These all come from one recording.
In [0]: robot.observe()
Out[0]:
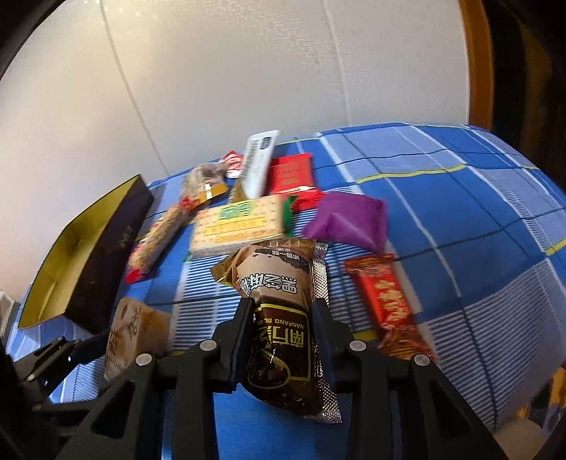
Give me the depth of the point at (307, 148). roughly 30.1 cm
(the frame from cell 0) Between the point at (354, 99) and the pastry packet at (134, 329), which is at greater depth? the point at (354, 99)
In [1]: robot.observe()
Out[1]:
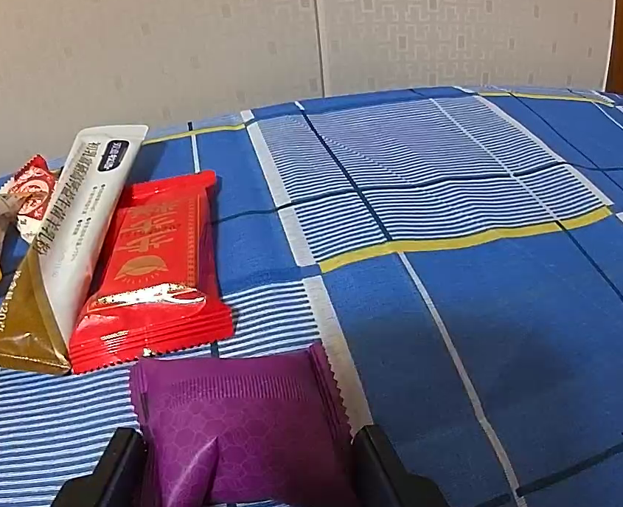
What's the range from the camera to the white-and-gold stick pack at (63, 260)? roughly 17.3 cm
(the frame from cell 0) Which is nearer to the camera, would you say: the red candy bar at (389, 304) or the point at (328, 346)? the point at (328, 346)
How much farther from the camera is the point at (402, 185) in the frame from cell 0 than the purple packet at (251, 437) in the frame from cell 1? 9.3 cm
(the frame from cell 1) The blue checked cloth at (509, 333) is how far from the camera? roughly 15.1 cm
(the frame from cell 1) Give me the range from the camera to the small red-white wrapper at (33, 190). roughly 22.9 cm
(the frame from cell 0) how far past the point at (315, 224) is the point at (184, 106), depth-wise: roughly 15.5 cm
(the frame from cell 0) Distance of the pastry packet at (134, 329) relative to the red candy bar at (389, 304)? roughly 16.1 cm
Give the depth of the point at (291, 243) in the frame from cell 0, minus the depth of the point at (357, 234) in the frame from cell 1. -5.9 cm
